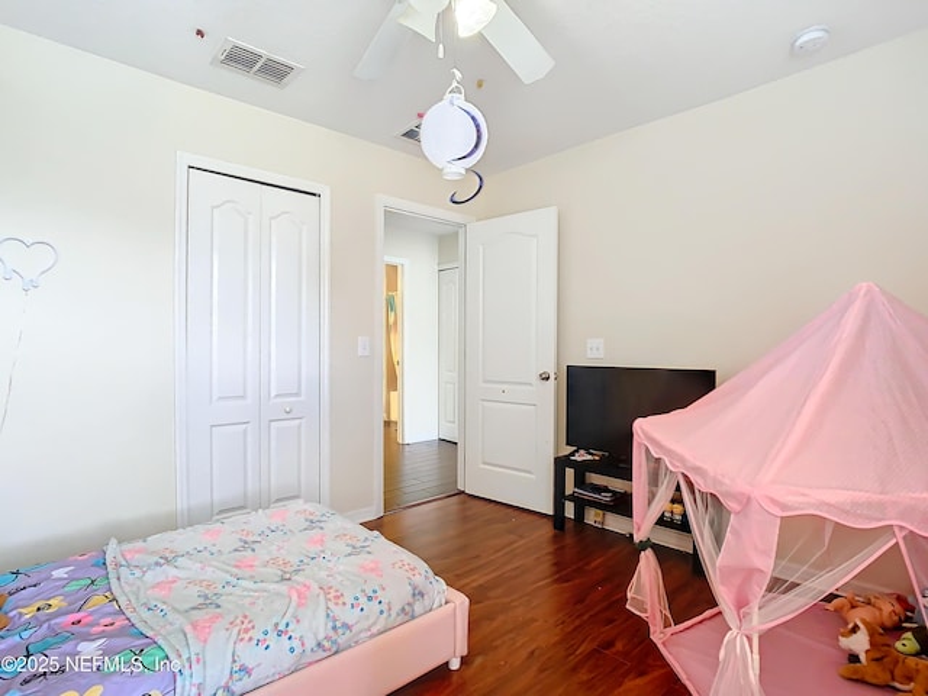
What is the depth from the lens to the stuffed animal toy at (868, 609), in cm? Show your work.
Edge pixels: (824, 608), (913, 608)
Actual size across the view ≈ 36.0 cm
Size in the image = 913 − 824 = 89 px
Focal length ≈ 480 px
Distance from the camera = focal length × actual size / size in the image = 480 × 36.0 / 89 = 194.2 cm
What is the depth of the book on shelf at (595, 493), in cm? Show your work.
Edge pixels: (574, 487), (619, 497)
Actual size across the view ≈ 29.6 cm
Size in the image = √((619 − 574)² + (497 − 487)²) = 46 px
Distance from the camera = focal length × actual size / size in the image = 480 × 29.6 / 46 = 308.9 cm
